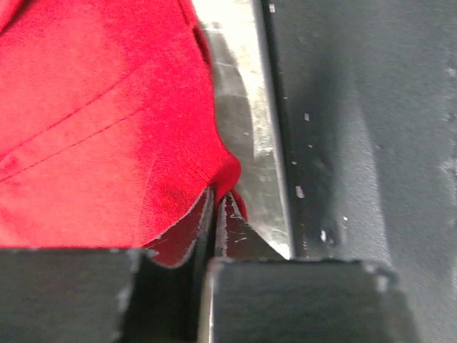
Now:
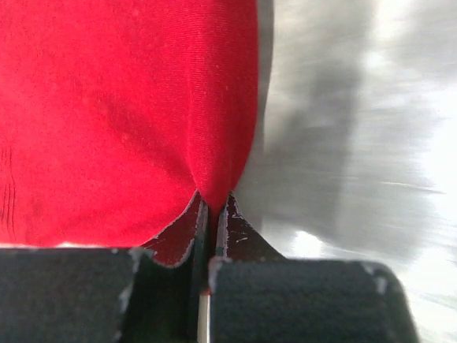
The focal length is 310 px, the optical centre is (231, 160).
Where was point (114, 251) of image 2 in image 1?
on the gripper
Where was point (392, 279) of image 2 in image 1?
on the gripper
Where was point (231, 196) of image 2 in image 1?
on the gripper
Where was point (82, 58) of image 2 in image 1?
out of view
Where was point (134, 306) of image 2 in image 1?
on the gripper
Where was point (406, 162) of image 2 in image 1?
hidden
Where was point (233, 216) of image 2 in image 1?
on the gripper
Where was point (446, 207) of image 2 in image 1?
hidden
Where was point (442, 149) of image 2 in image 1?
hidden
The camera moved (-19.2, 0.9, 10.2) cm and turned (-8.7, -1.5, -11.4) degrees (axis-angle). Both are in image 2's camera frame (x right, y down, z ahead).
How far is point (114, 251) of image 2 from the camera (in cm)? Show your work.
Same point in image 1: it moves with the camera, so can't triangulate
Depth by eye: about 3.4 cm
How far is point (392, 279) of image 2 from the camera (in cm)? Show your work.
Same point in image 1: it moves with the camera, so can't triangulate
Depth by eye: about 3.2 cm
